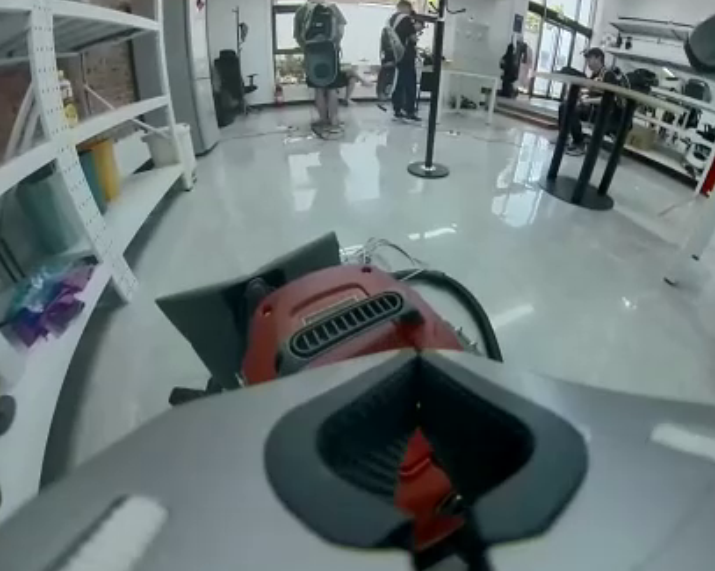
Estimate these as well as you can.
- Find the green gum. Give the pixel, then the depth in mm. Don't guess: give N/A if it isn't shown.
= N/A
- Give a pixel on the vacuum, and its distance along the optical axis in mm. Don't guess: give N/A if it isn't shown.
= (x=336, y=313), 242 mm
